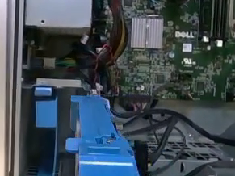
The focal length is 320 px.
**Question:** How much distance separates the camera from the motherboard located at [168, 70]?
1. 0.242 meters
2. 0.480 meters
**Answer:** 2.

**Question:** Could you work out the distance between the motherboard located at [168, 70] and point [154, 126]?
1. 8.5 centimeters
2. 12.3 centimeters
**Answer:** 1.

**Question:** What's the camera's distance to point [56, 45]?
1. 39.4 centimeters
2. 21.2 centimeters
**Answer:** 1.

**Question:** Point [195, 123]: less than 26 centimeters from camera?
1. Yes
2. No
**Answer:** 2.

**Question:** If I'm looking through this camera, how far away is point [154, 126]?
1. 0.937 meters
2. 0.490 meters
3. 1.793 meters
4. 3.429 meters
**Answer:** 2.

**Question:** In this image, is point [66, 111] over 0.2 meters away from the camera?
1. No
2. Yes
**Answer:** 2.

